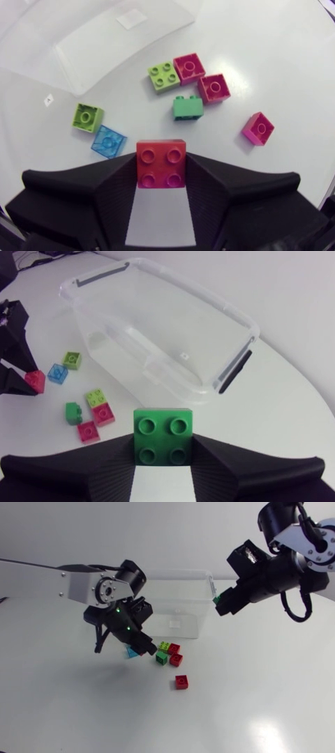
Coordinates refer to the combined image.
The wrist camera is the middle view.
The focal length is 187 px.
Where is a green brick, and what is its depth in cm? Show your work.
Position in the image: (164, 438)
Edges: (133, 436), (192, 436)
Size in the image = 192 - 133 = 59 px
True size ≈ 3.1 cm
Distance from the camera = focal length × true size / size in the image = 187 × 3.1 / 59 = 9.8 cm
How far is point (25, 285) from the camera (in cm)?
49.1
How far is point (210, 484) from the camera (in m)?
0.06
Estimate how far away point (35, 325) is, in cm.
39.8
